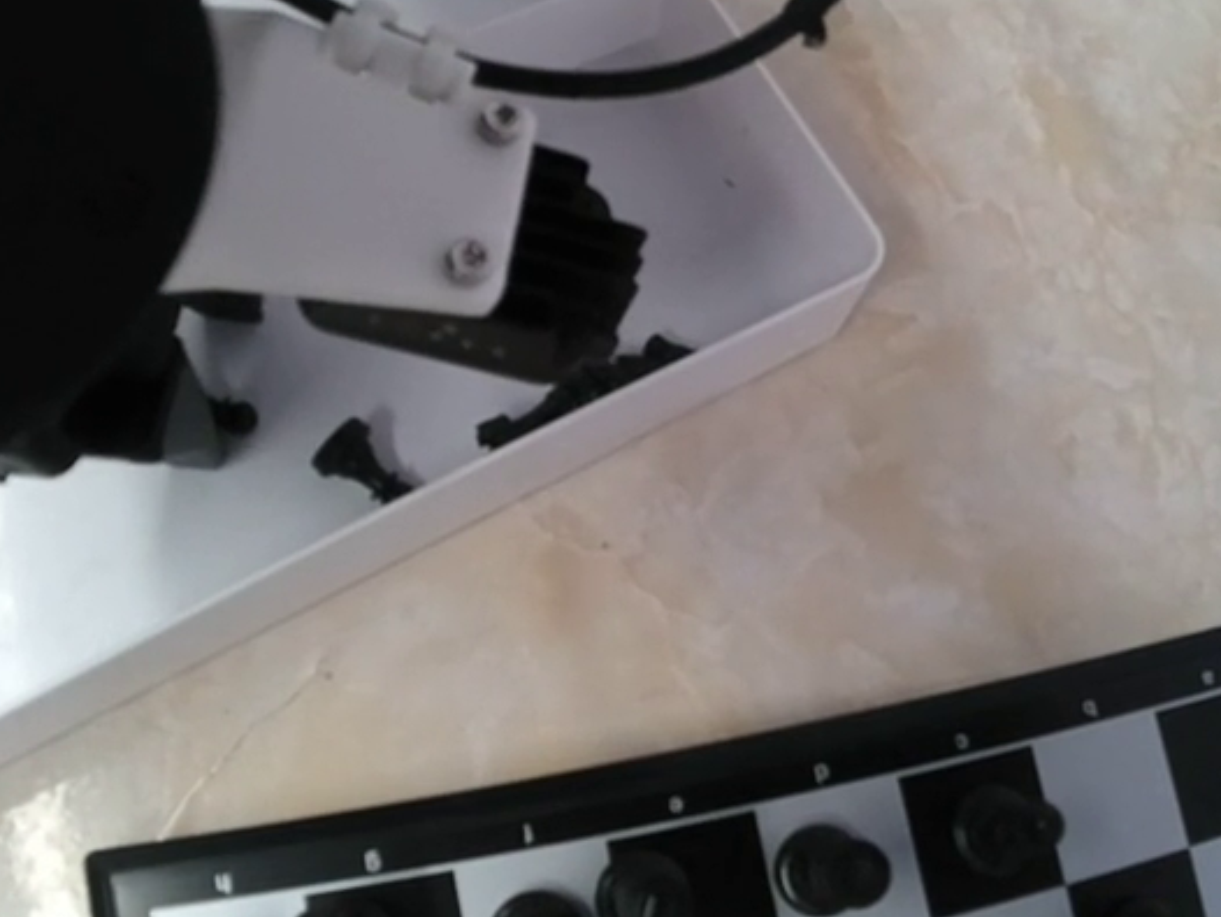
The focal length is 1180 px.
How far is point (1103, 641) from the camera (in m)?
0.277
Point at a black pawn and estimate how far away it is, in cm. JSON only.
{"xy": [1003, 832], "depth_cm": 23.9}
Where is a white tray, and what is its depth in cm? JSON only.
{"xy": [96, 581], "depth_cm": 25.7}
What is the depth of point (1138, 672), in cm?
25.9
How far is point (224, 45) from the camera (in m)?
0.167
